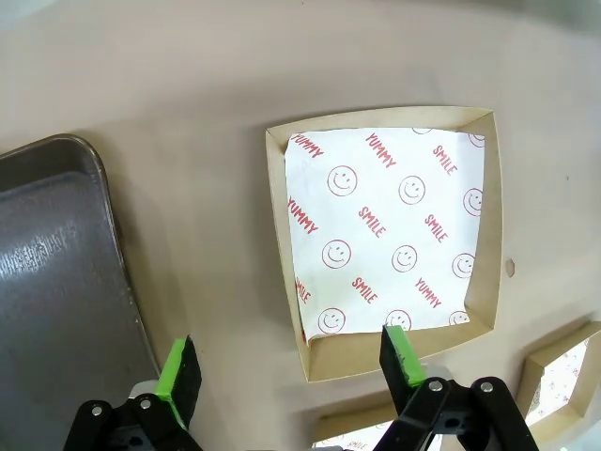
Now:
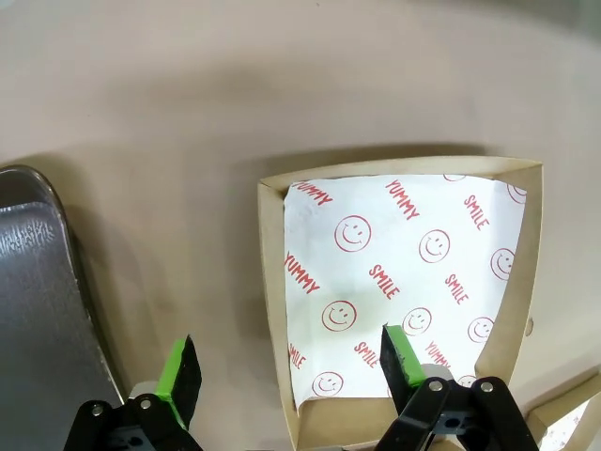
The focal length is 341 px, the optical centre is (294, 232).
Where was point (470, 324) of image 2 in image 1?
[453, 261]
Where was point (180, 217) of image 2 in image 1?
[201, 174]
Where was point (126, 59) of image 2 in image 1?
[152, 52]
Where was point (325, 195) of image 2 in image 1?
[317, 149]
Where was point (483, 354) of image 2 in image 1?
[470, 291]
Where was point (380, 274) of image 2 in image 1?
[368, 215]
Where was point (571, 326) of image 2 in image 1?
[554, 271]
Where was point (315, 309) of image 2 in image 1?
[316, 248]
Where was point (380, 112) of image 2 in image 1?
[357, 83]
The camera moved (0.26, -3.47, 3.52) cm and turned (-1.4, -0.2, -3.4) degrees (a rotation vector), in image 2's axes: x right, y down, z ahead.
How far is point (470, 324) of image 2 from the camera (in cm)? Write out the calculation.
In image 1: (453, 261)
Lens distortion: too large to triangulate
Depth ~ 18.1 cm
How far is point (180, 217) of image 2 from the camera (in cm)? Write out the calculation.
In image 1: (201, 174)
Lens distortion: small
With the camera's turn undone = (201, 174) rotated by (1.4, 0.2, 3.4) degrees = (206, 160)
Disparity in y = 160 - 217 = -57 px
Pixels from centre = 160 - 232 = -72 px
Depth = (focal length * move down - pixels from centre * move ahead) / disparity = (341 * (-3.47) - (-72) * 3.52) / (-57) = (-1183.27 - (-253.44)) / (-57) = -929.83 / (-57) = 16.3 cm
